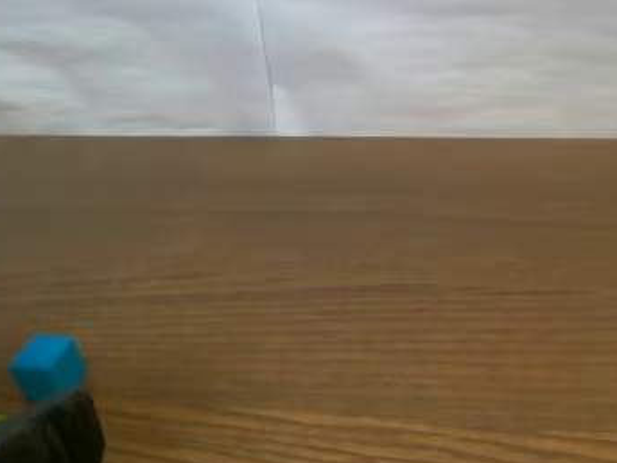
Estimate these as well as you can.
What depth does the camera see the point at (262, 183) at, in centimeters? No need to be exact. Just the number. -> 57
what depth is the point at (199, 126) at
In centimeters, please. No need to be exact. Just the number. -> 69
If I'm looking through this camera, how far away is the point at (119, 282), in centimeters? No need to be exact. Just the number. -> 46
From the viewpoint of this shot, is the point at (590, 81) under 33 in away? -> Yes
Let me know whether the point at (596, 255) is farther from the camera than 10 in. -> Yes
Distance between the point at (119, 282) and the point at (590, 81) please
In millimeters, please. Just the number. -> 463
